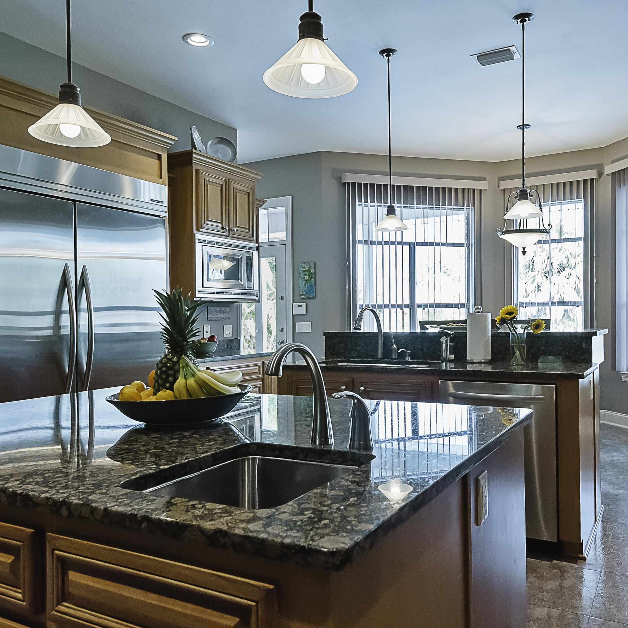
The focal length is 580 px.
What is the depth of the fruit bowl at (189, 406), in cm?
163.1
